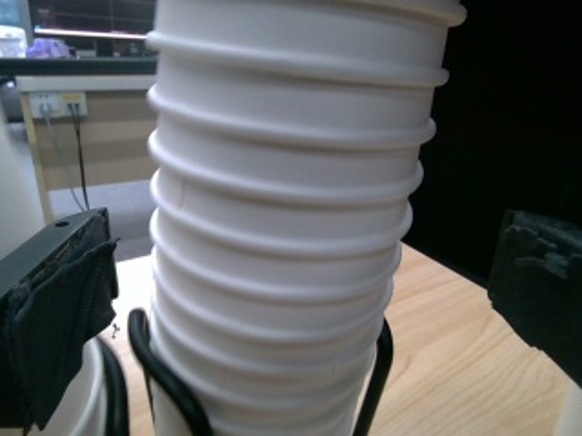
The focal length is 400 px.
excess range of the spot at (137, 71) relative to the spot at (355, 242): 36.9 inches.
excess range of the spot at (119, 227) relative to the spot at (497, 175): 29.9 inches.
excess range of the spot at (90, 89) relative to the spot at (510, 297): 47.3 inches.
